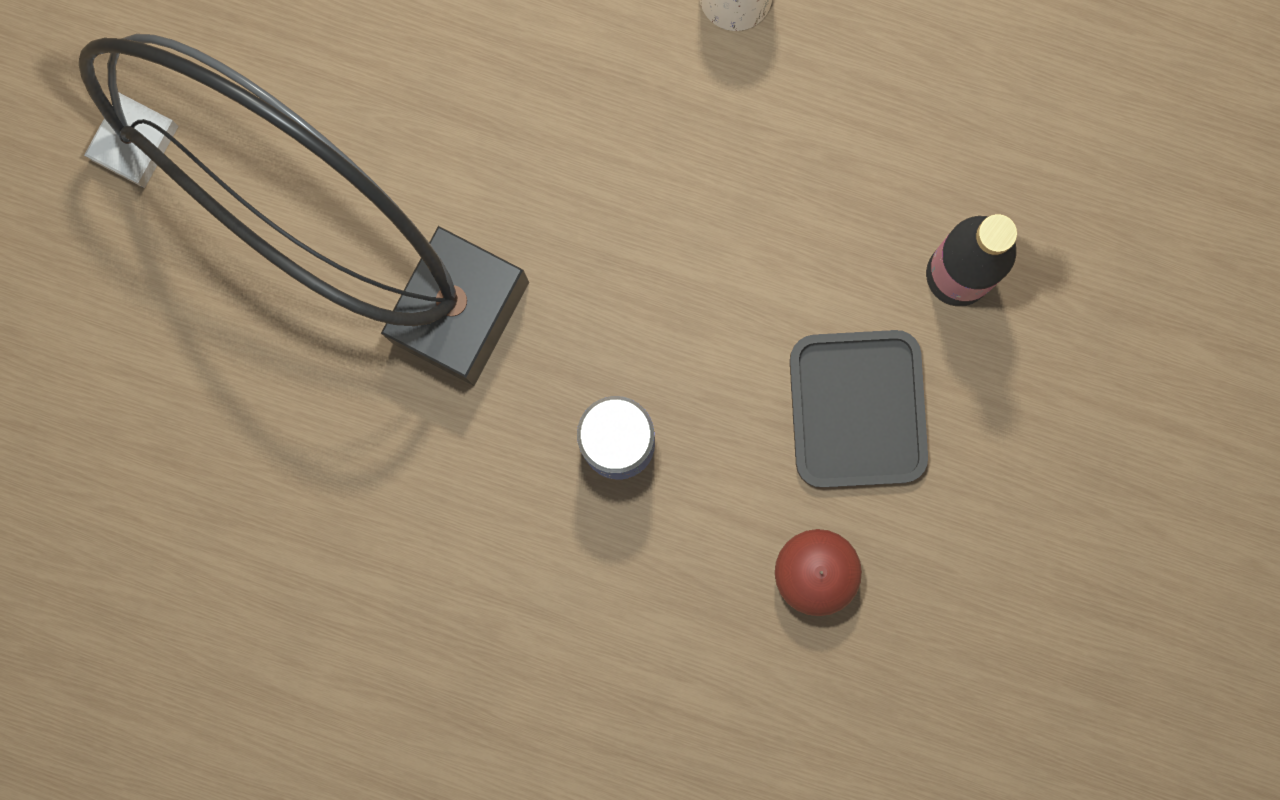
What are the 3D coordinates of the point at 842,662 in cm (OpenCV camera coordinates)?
(18.2, 23.6, 191.7)

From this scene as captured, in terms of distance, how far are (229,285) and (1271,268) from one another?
0.950 meters

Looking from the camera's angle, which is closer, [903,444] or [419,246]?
[419,246]

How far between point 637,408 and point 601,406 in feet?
0.101

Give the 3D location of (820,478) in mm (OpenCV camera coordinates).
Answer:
(162, 70, 1916)

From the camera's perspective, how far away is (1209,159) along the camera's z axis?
1951 mm

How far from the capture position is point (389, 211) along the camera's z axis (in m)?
1.725

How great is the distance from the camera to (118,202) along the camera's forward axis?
6.433 feet

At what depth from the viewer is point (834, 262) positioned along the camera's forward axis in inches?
76.68

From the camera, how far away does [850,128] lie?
77.08 inches

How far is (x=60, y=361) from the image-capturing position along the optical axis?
1949 mm

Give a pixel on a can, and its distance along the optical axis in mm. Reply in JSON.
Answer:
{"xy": [616, 437], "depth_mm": 1815}

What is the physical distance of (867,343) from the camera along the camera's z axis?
1.938m

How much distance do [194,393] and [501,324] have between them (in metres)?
0.291

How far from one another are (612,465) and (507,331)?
0.203m

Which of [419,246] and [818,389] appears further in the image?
[818,389]

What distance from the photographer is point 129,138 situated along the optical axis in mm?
1862

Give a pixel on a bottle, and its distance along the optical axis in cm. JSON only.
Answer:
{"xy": [972, 259], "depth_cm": 177.3}
